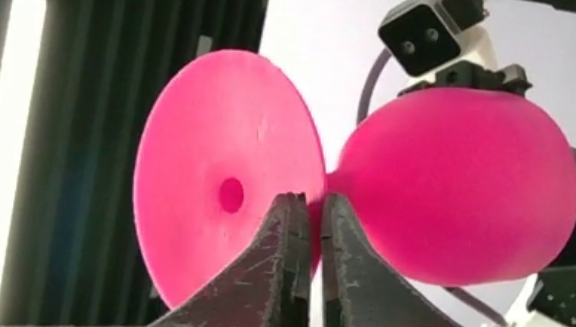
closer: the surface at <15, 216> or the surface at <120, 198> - the surface at <15, 216>
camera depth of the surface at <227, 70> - 163 millimeters
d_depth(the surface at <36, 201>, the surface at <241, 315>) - 2175 millimeters
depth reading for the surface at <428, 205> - 166 millimeters
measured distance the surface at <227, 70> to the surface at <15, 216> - 2231 millimeters
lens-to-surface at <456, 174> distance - 169 millimeters
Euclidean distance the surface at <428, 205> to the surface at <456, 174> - 12 millimeters
